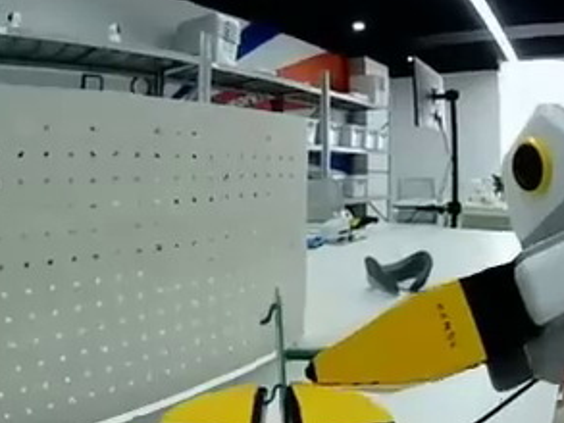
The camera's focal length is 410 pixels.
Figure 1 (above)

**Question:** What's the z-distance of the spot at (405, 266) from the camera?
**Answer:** 38.1 inches

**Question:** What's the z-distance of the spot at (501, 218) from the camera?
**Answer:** 118.4 inches

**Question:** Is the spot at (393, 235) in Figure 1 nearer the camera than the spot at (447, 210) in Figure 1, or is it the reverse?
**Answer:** The spot at (393, 235) in Figure 1

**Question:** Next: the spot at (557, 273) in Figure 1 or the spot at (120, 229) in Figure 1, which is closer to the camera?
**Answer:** The spot at (557, 273) in Figure 1

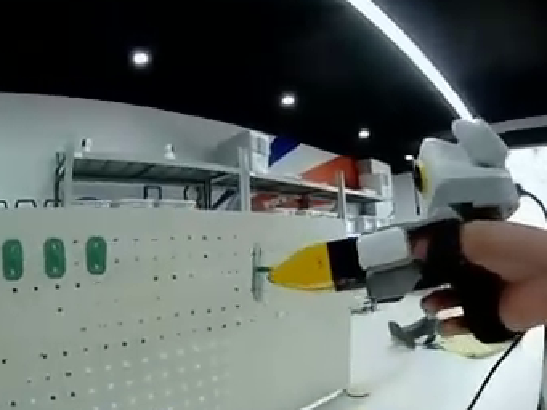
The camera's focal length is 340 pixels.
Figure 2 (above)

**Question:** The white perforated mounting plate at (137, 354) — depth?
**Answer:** 14.4 inches

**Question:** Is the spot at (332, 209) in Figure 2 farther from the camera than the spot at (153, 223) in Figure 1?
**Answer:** Yes

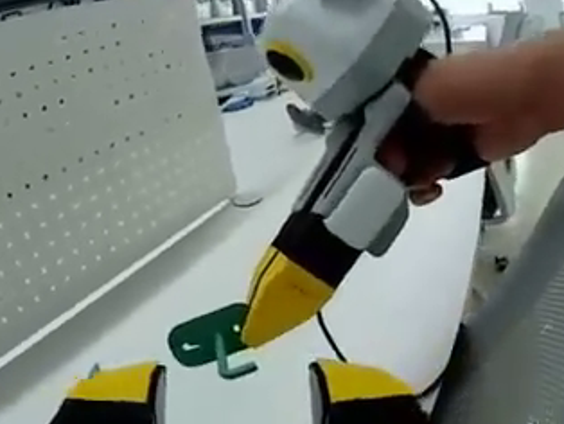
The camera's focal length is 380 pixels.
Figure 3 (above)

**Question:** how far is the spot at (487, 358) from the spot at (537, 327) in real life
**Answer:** 2.4 inches

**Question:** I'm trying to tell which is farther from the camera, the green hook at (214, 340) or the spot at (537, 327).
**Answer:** The spot at (537, 327)

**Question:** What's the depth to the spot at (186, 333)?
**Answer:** 6.6 inches

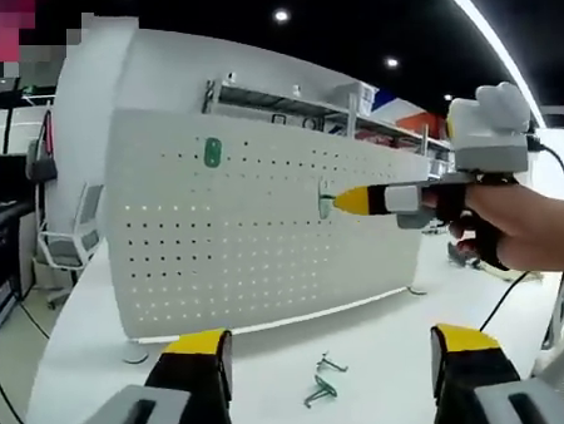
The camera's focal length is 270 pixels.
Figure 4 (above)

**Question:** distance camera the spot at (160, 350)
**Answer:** 14.4 inches

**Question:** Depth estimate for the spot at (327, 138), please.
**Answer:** 18.7 inches

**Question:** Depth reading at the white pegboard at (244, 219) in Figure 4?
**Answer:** 17.0 inches

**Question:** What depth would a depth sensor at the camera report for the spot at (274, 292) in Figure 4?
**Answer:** 18.7 inches

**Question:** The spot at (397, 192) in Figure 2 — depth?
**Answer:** 228.5 inches

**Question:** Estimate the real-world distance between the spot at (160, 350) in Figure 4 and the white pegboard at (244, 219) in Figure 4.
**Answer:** 10.7 inches

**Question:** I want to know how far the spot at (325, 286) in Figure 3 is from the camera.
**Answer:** 6.1 inches

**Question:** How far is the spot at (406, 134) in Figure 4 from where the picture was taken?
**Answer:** 131.0 inches

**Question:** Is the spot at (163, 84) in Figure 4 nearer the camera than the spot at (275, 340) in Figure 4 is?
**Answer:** No

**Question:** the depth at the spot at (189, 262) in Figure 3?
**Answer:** 20.1 inches

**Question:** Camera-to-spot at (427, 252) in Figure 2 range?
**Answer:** 7.4 inches

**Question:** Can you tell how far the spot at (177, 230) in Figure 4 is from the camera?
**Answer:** 15.2 inches

